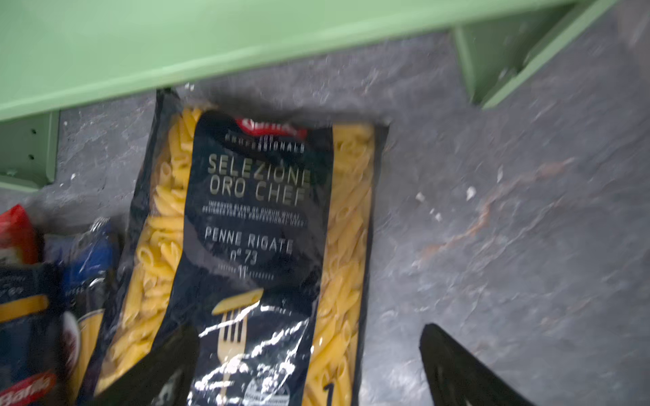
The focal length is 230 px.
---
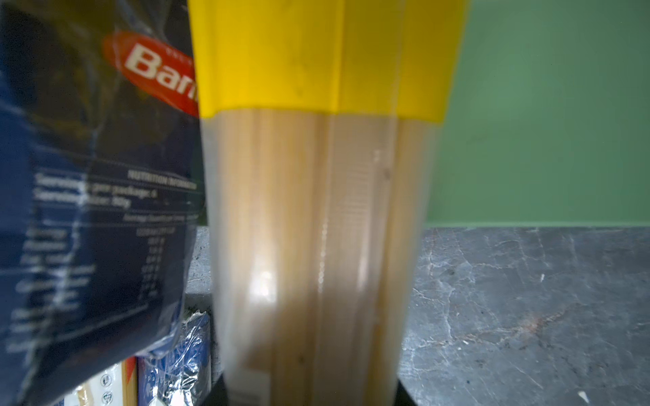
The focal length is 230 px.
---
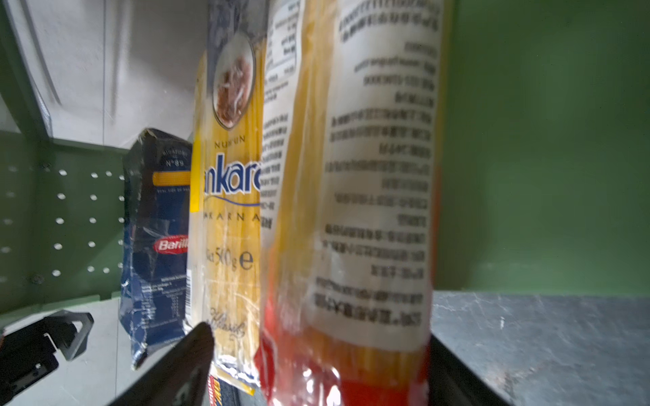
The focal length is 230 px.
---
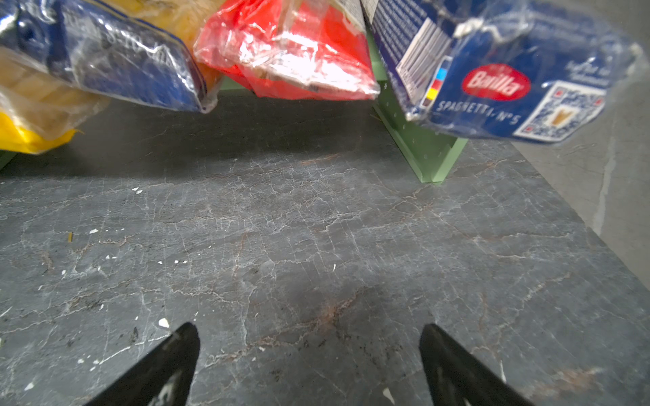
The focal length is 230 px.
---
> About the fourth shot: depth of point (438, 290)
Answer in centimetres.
roughly 18.5 cm
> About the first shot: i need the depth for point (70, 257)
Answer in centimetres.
roughly 22.6 cm
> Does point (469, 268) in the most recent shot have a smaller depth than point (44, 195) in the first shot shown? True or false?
true
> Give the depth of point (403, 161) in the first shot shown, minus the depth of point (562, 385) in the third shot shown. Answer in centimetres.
9.2 cm
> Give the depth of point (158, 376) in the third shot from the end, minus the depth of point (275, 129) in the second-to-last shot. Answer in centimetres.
12.3 cm
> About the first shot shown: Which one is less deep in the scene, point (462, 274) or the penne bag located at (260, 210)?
the penne bag located at (260, 210)
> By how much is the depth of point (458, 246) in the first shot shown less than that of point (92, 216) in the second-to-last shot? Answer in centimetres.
9.2 cm
